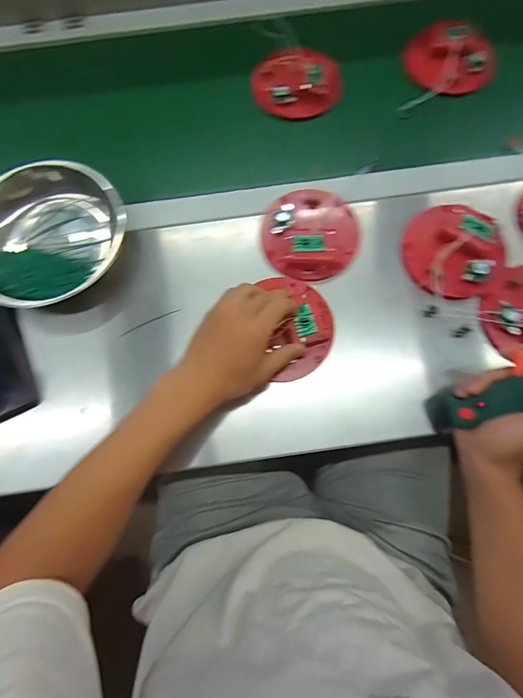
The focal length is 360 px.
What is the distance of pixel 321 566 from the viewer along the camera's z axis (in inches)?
16.68

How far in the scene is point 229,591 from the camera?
38.7 cm

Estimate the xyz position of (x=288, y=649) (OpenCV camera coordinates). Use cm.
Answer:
(2.1, 23.3, 27.9)

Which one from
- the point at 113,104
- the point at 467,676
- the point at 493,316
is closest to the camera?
the point at 467,676

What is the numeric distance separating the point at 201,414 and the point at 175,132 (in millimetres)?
452

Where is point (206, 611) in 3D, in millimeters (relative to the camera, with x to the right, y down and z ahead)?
(-56, 270, 371)

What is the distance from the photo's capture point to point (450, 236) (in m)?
0.42

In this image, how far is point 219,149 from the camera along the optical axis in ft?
1.88

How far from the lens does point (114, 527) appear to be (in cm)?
33.8

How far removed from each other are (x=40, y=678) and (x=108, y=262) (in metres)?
0.36

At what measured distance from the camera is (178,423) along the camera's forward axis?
13.95 inches

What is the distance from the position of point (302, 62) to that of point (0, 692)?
2.279ft

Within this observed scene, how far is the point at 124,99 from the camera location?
0.52 m

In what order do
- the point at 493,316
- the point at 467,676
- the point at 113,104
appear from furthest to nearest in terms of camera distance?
the point at 113,104
the point at 493,316
the point at 467,676

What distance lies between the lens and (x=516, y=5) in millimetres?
596

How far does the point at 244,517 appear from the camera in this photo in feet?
1.68

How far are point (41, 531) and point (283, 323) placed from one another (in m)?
0.30

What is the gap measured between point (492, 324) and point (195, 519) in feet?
1.47

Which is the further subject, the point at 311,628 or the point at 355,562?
the point at 355,562

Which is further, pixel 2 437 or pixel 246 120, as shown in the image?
pixel 246 120

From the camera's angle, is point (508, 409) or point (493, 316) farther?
point (493, 316)

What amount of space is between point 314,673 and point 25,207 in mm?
552

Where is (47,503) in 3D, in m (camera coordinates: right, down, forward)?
(-0.189, 0.136, 0.317)
